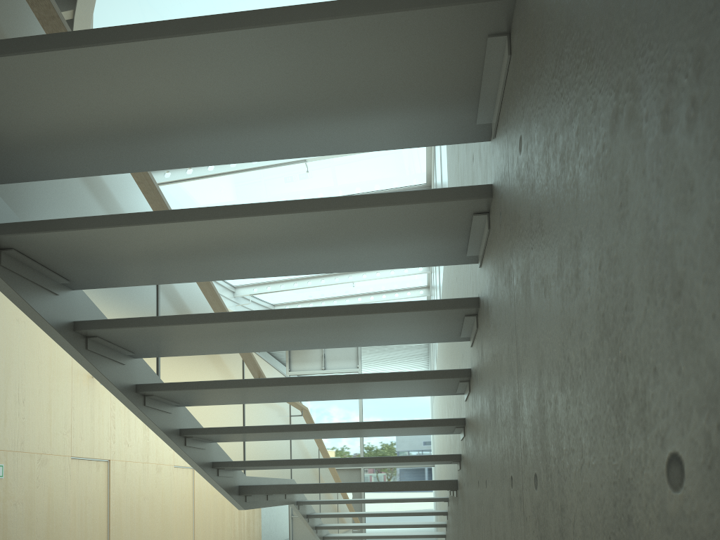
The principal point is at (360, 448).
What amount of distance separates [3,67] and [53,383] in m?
6.67

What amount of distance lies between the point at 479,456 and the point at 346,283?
36.7ft

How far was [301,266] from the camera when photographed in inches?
81.9

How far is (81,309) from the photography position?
232 cm

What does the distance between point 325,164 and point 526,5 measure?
799cm

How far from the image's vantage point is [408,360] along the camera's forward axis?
16.0 meters

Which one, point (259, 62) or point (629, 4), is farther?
point (259, 62)

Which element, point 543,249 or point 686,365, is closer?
point 686,365

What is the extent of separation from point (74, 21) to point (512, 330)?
5.32 meters

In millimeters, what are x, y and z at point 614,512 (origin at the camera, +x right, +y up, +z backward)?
(277, -69, -649)

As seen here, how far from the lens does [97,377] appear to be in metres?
2.48

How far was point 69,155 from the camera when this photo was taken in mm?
1647

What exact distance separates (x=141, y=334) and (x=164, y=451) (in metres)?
8.39

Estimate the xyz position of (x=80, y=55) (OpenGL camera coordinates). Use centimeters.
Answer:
(-60, 84, -128)

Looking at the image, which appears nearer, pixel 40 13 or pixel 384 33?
pixel 384 33

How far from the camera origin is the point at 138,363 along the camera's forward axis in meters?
2.77

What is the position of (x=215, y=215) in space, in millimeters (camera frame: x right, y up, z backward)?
(-413, 668, -1709)

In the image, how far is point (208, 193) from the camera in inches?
346

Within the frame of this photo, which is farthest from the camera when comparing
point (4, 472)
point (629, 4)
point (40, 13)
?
point (4, 472)

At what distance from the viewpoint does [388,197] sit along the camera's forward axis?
65.2 inches

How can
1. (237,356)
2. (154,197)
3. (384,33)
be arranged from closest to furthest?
(384,33) → (154,197) → (237,356)

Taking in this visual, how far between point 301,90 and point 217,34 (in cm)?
23

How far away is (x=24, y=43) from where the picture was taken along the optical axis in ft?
4.15
